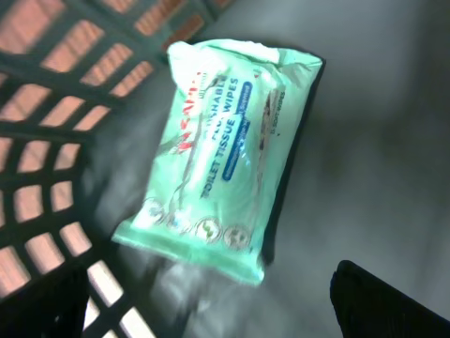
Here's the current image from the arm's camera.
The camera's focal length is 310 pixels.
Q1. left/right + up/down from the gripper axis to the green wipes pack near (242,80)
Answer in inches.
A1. 0.7 in right, 1.8 in up

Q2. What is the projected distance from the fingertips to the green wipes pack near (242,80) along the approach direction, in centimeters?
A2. ~8.4 cm

